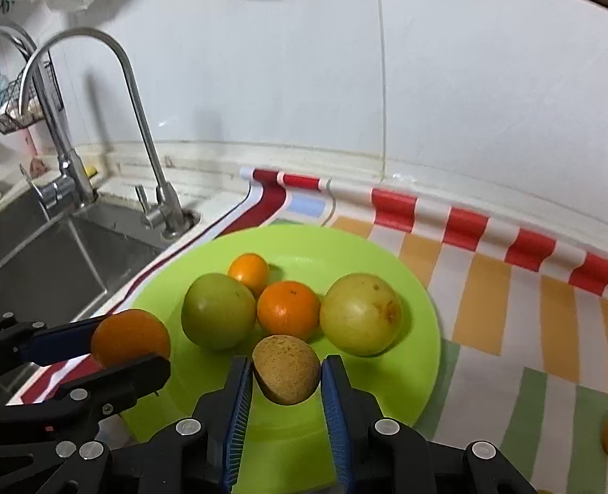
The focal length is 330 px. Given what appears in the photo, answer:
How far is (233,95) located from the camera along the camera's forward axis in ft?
1.119

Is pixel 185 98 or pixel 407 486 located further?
pixel 185 98

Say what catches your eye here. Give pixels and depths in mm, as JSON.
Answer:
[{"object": "big orange", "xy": [130, 337], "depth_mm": 131}, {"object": "brown kiwi-like fruit", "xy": [287, 369], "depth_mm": 112}, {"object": "lime-green plate", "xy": [409, 379], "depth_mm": 168}]

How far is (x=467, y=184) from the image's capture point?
0.886ft

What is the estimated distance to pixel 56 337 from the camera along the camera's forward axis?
0.123m

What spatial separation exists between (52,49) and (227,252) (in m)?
0.635

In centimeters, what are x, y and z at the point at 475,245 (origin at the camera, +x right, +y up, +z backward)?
(15.9, 0.4, -27.4)

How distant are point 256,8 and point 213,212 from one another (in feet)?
0.779

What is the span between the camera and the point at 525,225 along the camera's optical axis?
0.239 metres

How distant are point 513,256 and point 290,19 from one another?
0.298 metres

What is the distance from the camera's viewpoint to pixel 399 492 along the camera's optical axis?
5.1cm

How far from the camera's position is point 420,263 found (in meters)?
0.271

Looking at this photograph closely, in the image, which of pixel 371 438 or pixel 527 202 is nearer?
pixel 371 438

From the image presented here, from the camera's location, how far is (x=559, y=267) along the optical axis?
0.762ft

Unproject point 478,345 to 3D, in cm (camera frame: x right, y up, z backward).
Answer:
(12.3, -6.6, -19.9)

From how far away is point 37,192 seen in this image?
404 millimetres

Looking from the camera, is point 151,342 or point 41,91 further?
point 41,91

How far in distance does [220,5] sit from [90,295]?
34.4 cm
